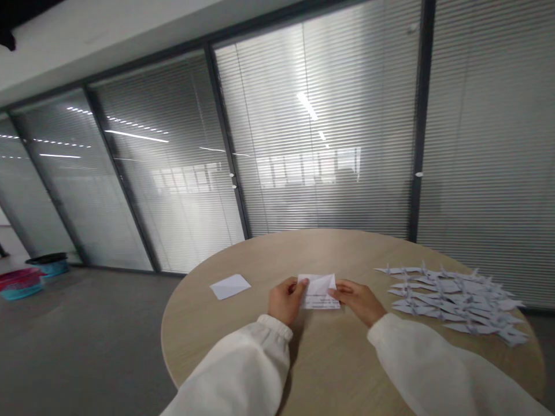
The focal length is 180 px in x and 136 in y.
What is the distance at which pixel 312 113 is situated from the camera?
107.6 centimetres

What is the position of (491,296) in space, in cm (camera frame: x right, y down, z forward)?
(46.3, 25.4, 37.5)

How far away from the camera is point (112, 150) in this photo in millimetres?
1669

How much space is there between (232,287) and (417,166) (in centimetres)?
114.0

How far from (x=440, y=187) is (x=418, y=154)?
270 mm

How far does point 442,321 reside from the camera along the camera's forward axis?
334 millimetres

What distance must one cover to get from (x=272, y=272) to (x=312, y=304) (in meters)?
0.23

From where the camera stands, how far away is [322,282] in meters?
0.40

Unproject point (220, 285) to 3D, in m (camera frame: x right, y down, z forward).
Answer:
(-0.160, 0.290, 0.528)

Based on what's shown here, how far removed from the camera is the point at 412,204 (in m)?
1.02

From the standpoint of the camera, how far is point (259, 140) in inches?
46.72

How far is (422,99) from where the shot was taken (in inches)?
32.57

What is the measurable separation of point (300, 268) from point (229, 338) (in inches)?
13.49

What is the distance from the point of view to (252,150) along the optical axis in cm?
125.5

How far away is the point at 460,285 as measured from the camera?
420 millimetres

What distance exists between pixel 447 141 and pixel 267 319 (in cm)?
126.9

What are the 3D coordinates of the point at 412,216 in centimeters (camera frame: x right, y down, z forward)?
(77.8, 6.8, 102.9)

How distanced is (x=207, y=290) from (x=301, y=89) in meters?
1.33
